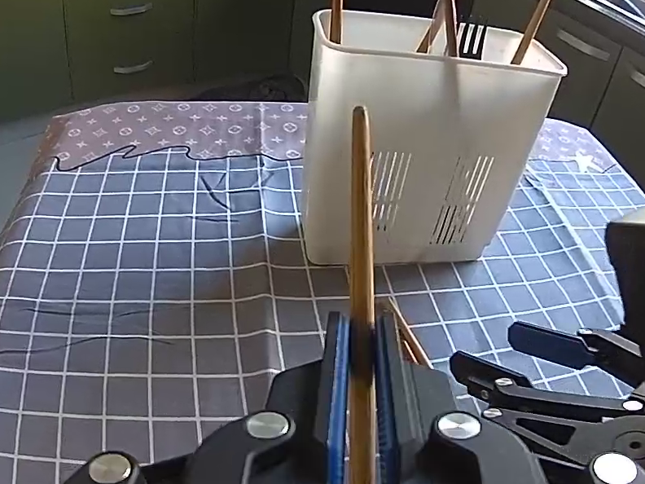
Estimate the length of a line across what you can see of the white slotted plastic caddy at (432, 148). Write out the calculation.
Actual span ≈ 15.2 cm
Edge pixels: (425, 260), (440, 34)
Span in the image = sqrt((440 - 425)^2 + (260 - 34)^2) = 226 px
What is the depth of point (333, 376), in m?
0.09
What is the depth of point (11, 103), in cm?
142.3
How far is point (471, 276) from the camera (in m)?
0.35
